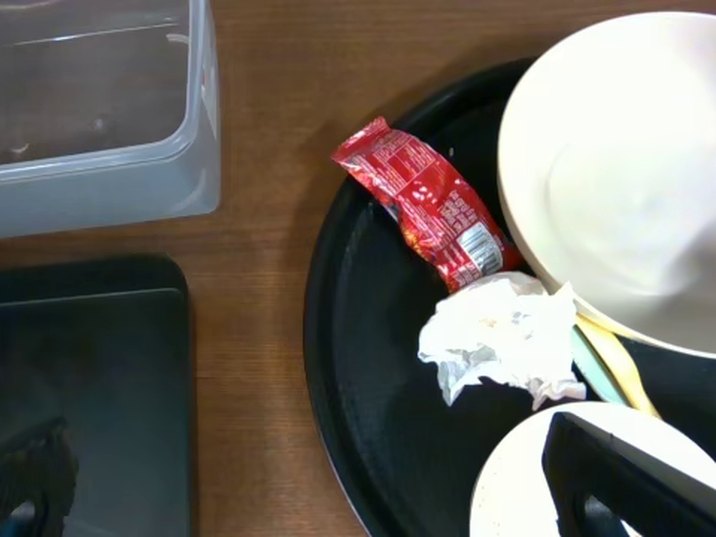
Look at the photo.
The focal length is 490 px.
Q1. From where this photo was taken, how far away is the red sachet wrapper near [427, 205]?
(1) 28cm (2) 14cm
A1. 1

Q2. How far away does the crumpled white tissue near [500, 342] sit from the point where this was shot?
(1) 37cm (2) 26cm
A2. 2

Q3. Please report the distance between the lens and the spot at pixel [421, 416].
(1) 48cm (2) 16cm (3) 27cm
A3. 3

Q4. Can you tell how far the spot at pixel [336, 509] is from the camera?
(1) 65cm (2) 26cm (3) 16cm (4) 41cm
A4. 2

